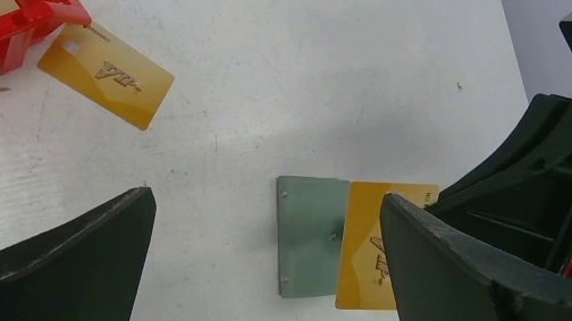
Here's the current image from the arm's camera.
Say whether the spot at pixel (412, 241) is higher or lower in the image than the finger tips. lower
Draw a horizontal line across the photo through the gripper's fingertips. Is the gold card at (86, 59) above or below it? above
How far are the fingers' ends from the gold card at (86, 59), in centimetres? 23.3 cm
